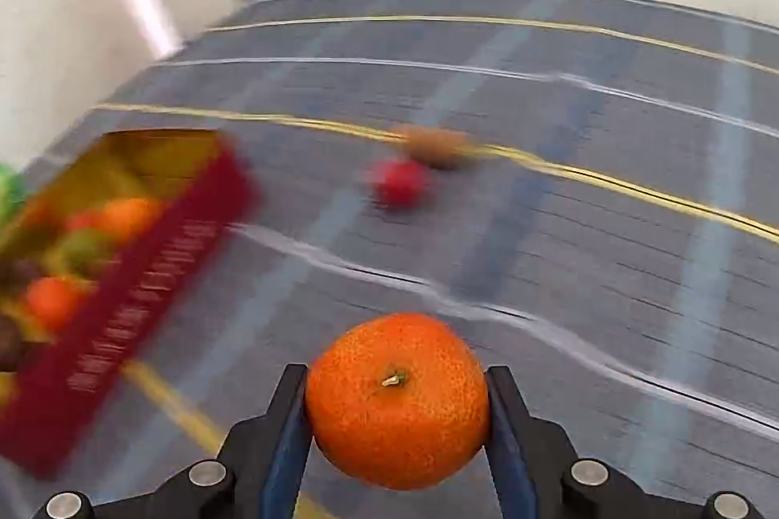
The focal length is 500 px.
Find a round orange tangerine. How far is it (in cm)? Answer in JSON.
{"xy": [399, 398], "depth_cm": 9.5}
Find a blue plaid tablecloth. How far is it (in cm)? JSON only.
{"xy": [721, 269], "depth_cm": 20.0}
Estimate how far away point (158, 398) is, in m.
0.22
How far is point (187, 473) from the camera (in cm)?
7.3
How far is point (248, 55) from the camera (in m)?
0.55
